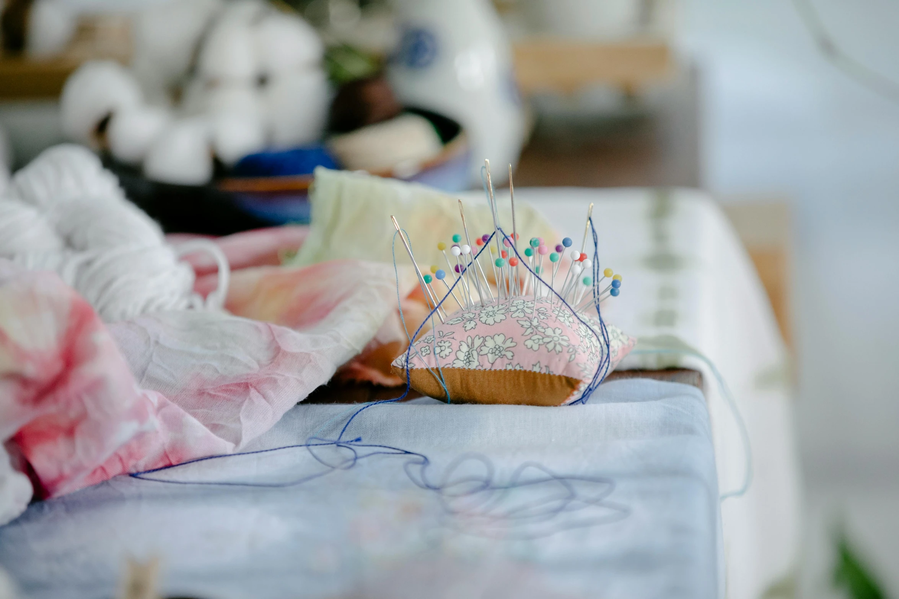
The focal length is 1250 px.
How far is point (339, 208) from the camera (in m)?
0.649
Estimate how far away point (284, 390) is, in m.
0.516
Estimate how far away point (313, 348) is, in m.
0.531
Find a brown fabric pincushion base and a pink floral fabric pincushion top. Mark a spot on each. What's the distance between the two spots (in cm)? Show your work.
Brown fabric pincushion base: at (494, 385), depth ≈ 51.6 cm
Pink floral fabric pincushion top: at (512, 355), depth ≈ 50.6 cm
Offset across the image ≈ 1.5 cm
Depth offset = 51.6 - 50.6 = 1.0 cm
Straight-line distance = √(offset across the image² + depth offset²) = √(1.5² + 1.0²) = 1.8 cm
